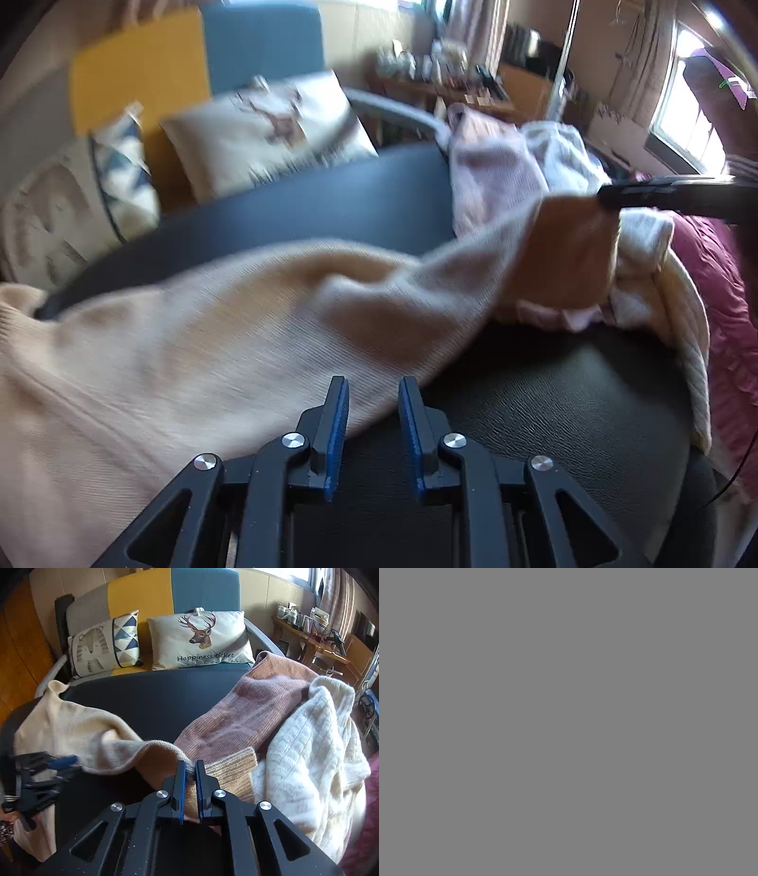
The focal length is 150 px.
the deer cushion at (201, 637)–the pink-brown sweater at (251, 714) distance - 53.7 centimeters
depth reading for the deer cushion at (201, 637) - 60.5 centimeters
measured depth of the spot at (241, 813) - 6.3 centimeters
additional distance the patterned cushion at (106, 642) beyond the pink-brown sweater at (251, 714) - 39.8 centimeters
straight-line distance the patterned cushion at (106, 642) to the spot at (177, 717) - 68.3 centimeters
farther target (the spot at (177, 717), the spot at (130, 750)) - The spot at (177, 717)
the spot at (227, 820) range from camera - 5.9 centimeters
